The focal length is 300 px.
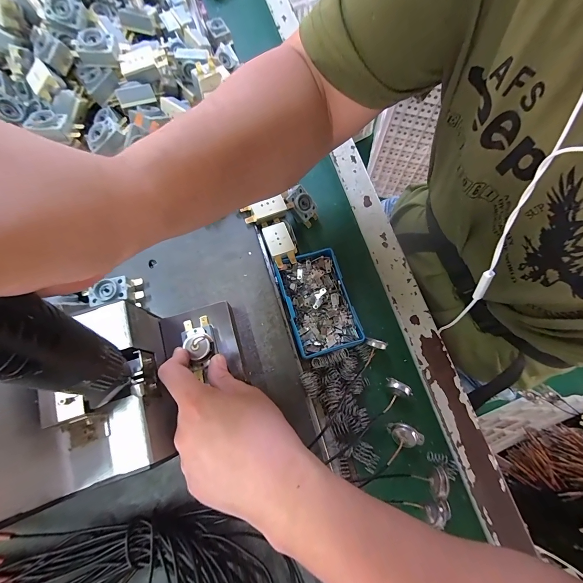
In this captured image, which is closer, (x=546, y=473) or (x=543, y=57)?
(x=543, y=57)

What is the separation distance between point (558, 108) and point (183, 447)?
0.320 metres

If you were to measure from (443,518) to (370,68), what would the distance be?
0.377m

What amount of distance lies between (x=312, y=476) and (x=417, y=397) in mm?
188

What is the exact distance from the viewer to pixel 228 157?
6.83 inches

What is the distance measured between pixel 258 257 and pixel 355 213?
145mm

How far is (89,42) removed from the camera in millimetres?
337

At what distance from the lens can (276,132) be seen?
0.680 feet

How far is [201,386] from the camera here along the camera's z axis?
0.701ft

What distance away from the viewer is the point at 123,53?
34.8 cm

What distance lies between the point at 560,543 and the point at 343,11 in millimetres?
953

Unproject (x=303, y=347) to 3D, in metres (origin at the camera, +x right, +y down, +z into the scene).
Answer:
(0.013, 0.061, 0.315)

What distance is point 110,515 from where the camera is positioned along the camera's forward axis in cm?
26.0

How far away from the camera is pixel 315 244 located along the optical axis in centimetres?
39.2

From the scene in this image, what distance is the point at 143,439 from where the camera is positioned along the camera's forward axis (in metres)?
0.208

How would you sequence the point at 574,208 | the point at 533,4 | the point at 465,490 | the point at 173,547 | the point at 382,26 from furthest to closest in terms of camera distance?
the point at 465,490 → the point at 173,547 → the point at 382,26 → the point at 574,208 → the point at 533,4

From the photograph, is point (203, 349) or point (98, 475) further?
point (203, 349)

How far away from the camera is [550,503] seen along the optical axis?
0.594 m

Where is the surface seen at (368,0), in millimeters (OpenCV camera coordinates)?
(50, -187, 201)

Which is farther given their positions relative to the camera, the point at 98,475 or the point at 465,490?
the point at 465,490

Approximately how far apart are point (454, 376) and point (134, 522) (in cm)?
33.2

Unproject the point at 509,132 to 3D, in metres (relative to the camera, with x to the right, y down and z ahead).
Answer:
(0.156, -0.112, 0.212)

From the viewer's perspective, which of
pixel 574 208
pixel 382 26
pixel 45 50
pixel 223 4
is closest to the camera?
pixel 574 208
